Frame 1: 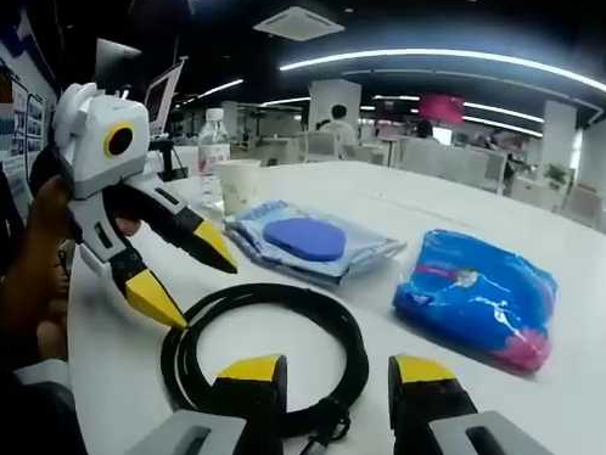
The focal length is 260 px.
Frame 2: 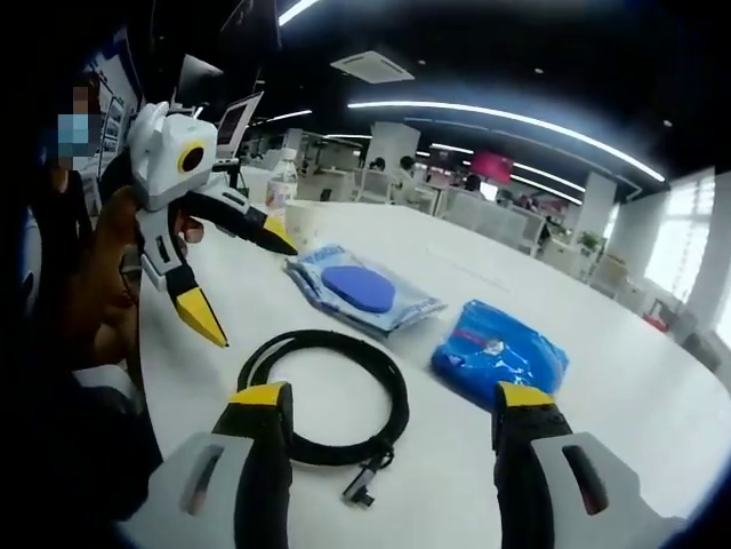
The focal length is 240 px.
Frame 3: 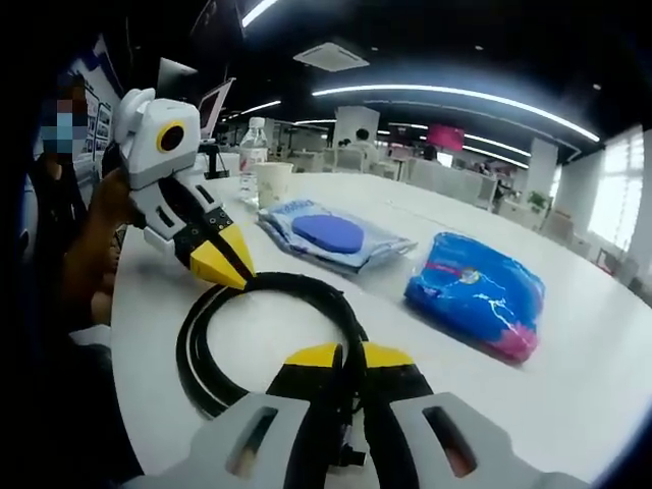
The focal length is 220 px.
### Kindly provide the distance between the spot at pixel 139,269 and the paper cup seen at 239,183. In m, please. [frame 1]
It's about 0.255 m.

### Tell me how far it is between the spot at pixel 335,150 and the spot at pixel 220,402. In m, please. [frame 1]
They're about 3.008 m apart.

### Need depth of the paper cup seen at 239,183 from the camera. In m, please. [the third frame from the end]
Close to 0.385 m.

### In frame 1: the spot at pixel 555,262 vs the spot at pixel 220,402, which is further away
That's the spot at pixel 555,262.

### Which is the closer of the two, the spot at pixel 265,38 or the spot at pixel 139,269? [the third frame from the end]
The spot at pixel 139,269, I think.

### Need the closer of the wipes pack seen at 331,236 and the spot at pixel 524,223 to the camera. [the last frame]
The wipes pack seen at 331,236 is closer to the camera.

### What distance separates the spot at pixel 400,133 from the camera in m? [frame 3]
Maybe 3.425 m.

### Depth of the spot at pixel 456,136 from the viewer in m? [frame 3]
Somewhere near 2.710 m.

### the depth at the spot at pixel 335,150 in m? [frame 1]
About 2.895 m from the camera.

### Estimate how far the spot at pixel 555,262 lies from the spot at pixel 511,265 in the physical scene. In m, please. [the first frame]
Just about 0.276 m.

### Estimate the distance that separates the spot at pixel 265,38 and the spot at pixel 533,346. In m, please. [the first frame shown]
I get 4.530 m.

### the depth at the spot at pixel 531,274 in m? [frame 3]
0.144 m or so.

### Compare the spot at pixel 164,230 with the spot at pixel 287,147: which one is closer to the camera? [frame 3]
the spot at pixel 164,230

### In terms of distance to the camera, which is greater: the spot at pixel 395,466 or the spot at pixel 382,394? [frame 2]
I'd go with the spot at pixel 382,394.

